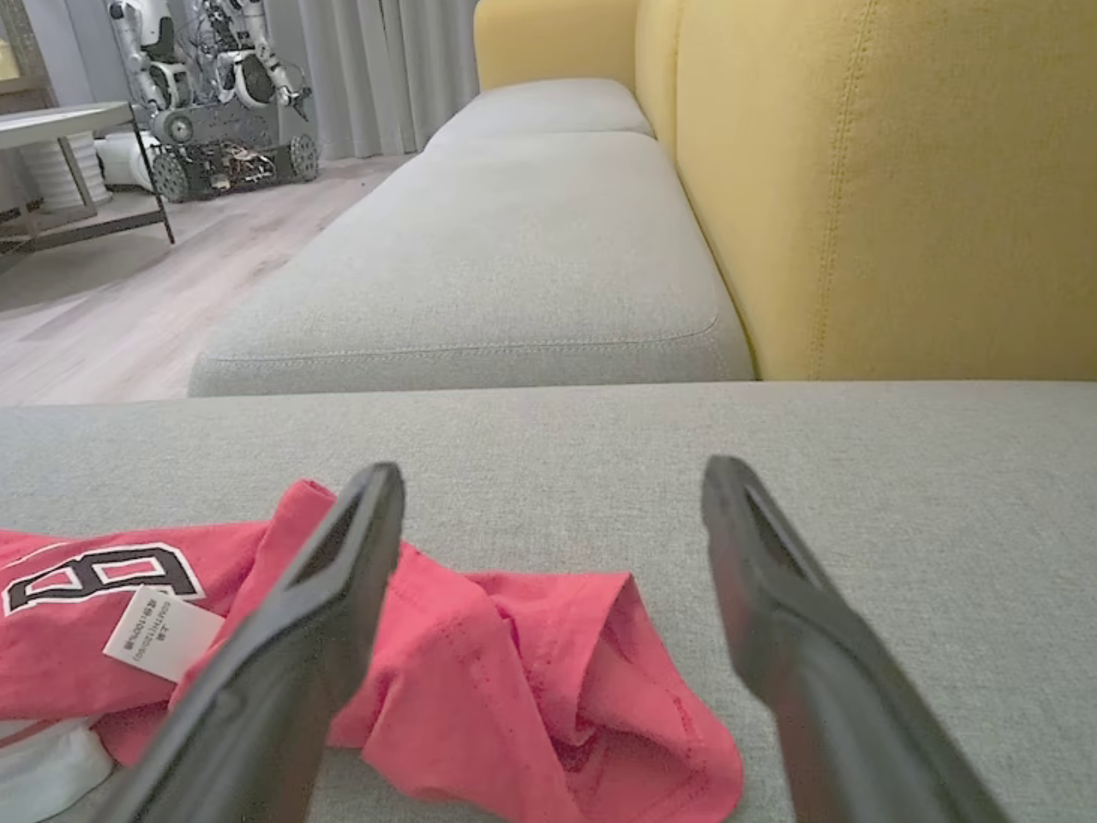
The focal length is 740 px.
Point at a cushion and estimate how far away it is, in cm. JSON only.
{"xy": [511, 272], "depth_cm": 77.1}
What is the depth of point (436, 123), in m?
3.693
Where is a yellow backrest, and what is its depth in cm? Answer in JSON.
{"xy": [964, 66], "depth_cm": 49.7}
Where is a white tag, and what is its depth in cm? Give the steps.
Location: (164, 631)
Opposite edges: (148, 670), (179, 600)
Apparent size = √((179 - 148)² + (670 - 600)²) = 77 px
Actual size ≈ 2.6 cm
Distance = focal length · actual size / apparent size = 740 · 2.6 / 77 = 25.0 cm
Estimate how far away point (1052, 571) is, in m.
0.310
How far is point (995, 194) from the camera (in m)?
0.531
